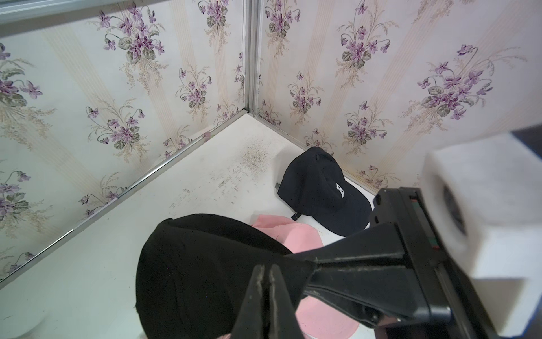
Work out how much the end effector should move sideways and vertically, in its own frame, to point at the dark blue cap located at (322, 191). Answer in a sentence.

Move 13.7 cm to the right and 17.4 cm down.

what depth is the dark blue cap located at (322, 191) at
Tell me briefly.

About 47.2 cm.

